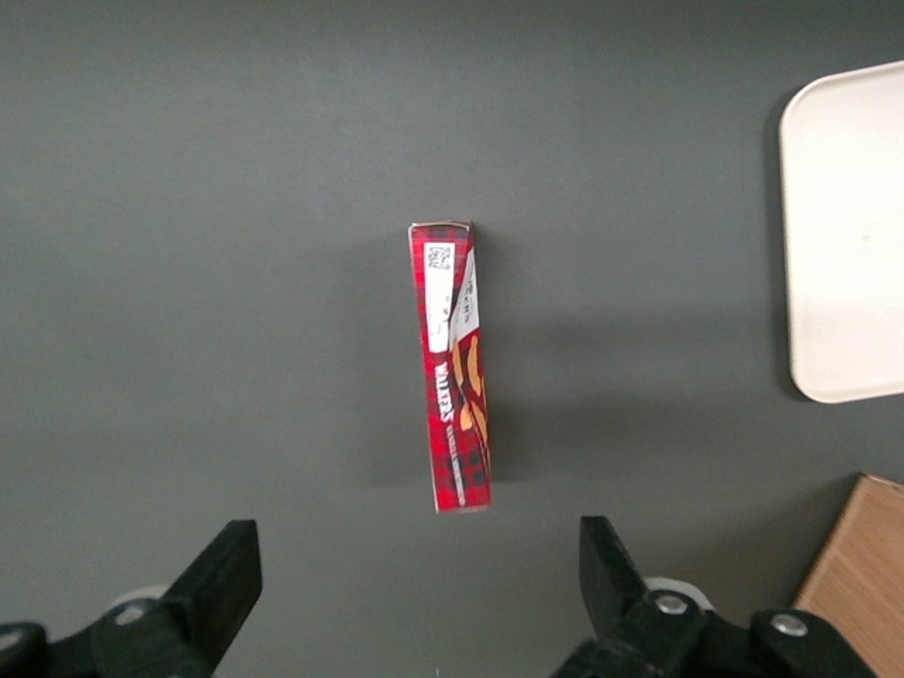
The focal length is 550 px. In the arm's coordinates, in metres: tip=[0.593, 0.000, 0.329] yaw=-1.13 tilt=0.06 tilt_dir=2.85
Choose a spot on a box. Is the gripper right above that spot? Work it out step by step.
Box: pixel (454, 365)
Spot straight below the gripper: (449, 354)
Error right in the image ≈ 0.002 m
Error up in the image ≈ -0.010 m
Image right, in the arm's axes = (cos(yaw), sin(yaw)) = (cos(-1.13), sin(-1.13)) = (0.427, -0.904)
Image up, in the arm's axes = (-sin(yaw), cos(yaw)) = (0.904, 0.427)
Move = error right × image right + error up × image up = 0.002 × (0.427, -0.904) + (-0.010) × (0.904, 0.427) = (-0.008, -0.006) m
Goal = tip + move = (0.593, 0.000) + (-0.008, -0.006) = (0.585, -0.006) m
Length of the move = √((-0.008)² + (-0.006)²) = 0.010 m
Lined up (within 0.02 m)? 0.010 < 0.02, so yes
